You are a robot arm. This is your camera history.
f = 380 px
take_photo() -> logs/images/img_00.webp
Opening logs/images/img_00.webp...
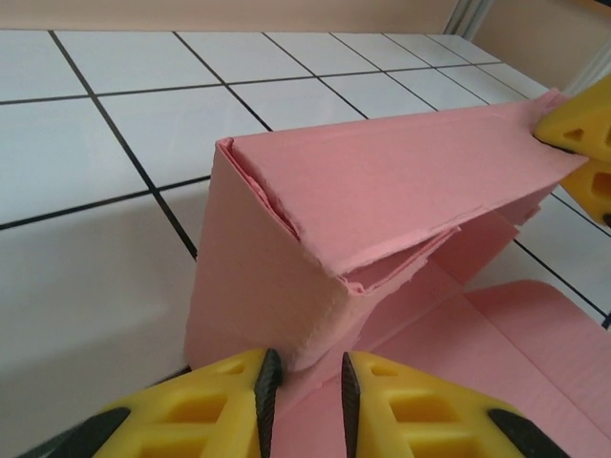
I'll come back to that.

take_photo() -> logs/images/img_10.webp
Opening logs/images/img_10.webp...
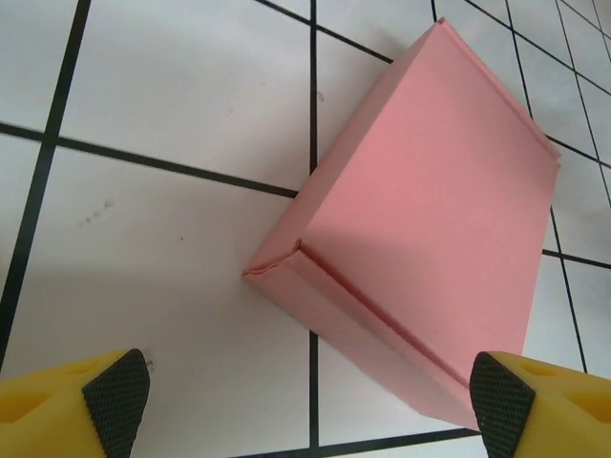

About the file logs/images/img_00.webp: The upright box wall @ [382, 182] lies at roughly 8.7 cm from the camera.
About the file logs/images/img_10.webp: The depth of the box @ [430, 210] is 14.3 cm.
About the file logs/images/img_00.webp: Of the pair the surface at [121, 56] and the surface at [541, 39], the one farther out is the surface at [541, 39].
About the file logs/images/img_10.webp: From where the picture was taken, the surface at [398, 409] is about 15.9 cm away.
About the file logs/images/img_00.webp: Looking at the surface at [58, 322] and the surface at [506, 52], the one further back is the surface at [506, 52].
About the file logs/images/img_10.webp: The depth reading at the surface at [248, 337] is 13.6 cm.
